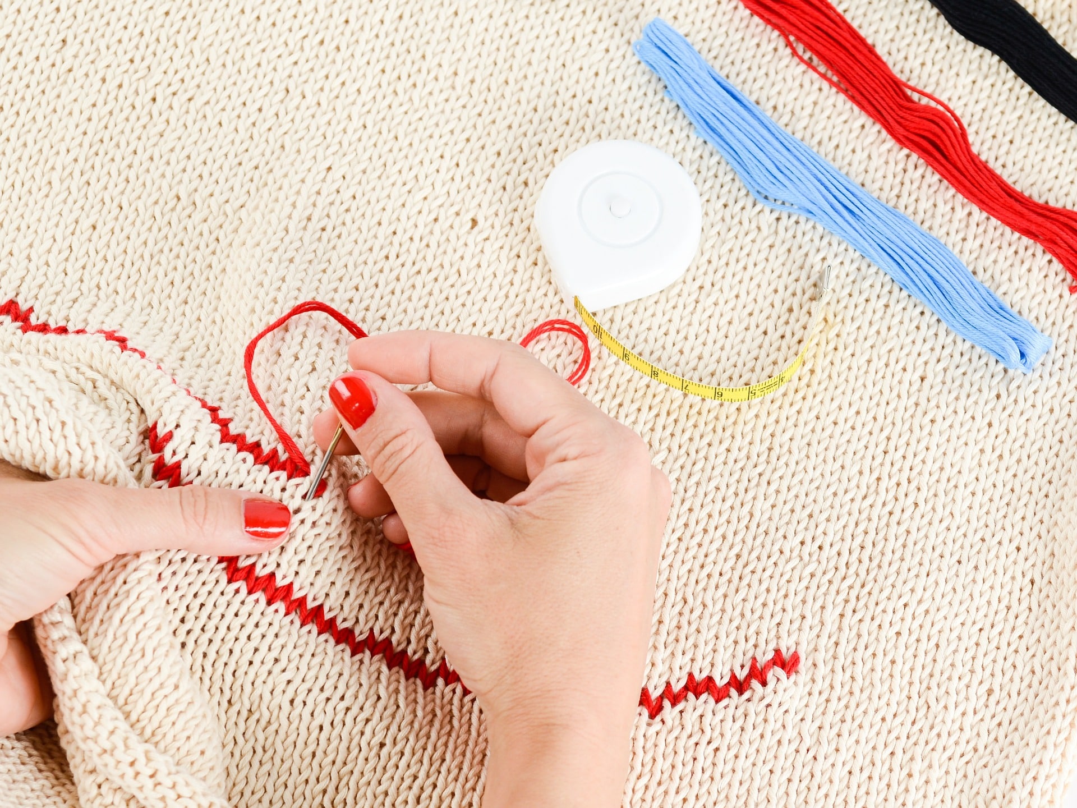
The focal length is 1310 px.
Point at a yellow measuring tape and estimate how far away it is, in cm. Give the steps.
Location: (697, 385)
Opposite edges: (595, 337), (802, 361)
Size in the image = √((802 - 595)² + (361 - 337)²) = 208 px
Actual size ≈ 6.5 cm
Distance from the camera = focal length × actual size / size in the image = 1310 × 6.5 / 208 = 40.9 cm
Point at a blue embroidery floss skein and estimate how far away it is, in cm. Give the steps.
Location: (834, 201)
Opposite edges: (638, 42), (1035, 362)
Size in the image = √((1035 - 638)² + (362 - 42)²) = 510 px
Actual size ≈ 16.5 cm
Distance from the camera = focal length × actual size / size in the image = 1310 × 16.5 / 510 = 42.4 cm
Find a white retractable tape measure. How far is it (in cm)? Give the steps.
Location: (633, 243)
Opposite edges: (565, 157), (751, 396)
Size in the image = √((751 - 565)² + (396 - 157)²) = 303 px
Actual size ≈ 9.4 cm
Distance from the camera = focal length × actual size / size in the image = 1310 × 9.4 / 303 = 40.6 cm
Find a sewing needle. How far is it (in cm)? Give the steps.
Location: (324, 464)
Opposite edges: (306, 501), (341, 425)
Size in the image = √((341 - 306)² + (501 - 425)²) = 84 px
Actual size ≈ 2.4 cm
Distance from the camera = focal length × actual size / size in the image = 1310 × 2.4 / 84 = 37.4 cm
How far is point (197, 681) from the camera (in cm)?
37.3
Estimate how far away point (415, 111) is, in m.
0.425
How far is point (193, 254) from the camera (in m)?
0.416
